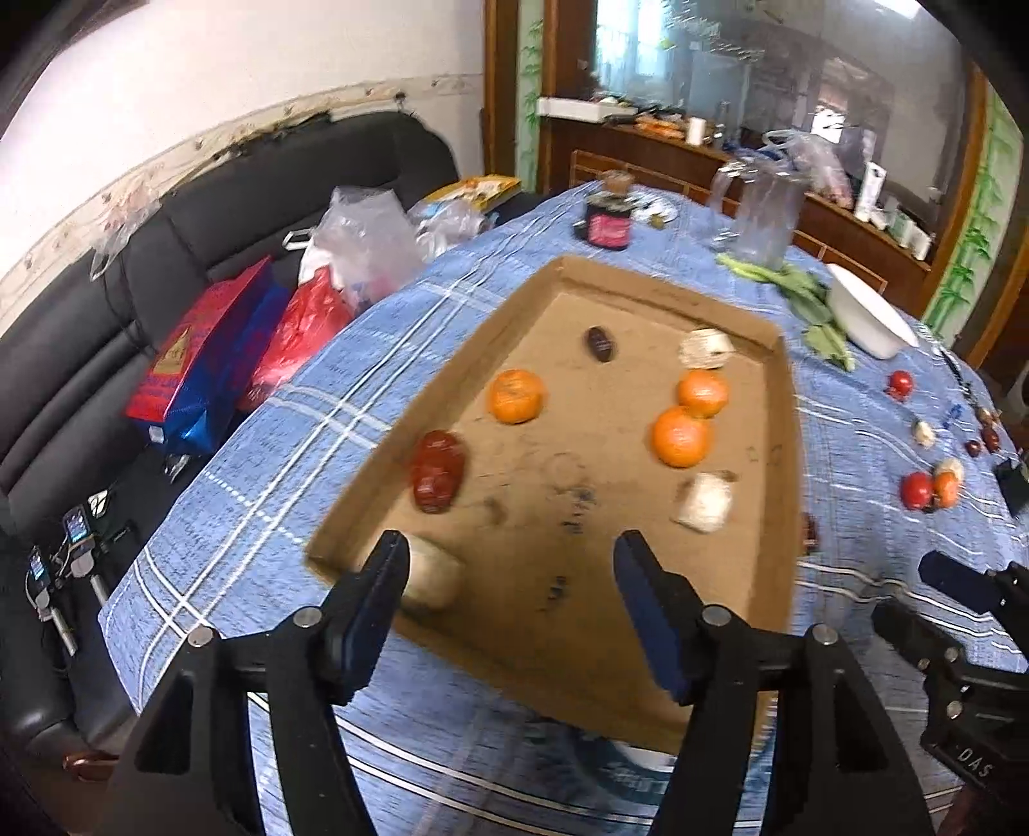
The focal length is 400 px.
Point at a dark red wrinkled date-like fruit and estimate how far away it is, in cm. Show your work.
Position in the image: (440, 471)
Edge pixels: (426, 512), (448, 434)
Size in the image = √((448 - 426)² + (512 - 434)²) = 81 px
True size ≈ 4.1 cm
Distance = focal length × true size / size in the image = 400 × 4.1 / 81 = 20.2 cm
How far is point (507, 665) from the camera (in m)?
0.150
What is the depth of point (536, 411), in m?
0.230
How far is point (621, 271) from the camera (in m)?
0.298
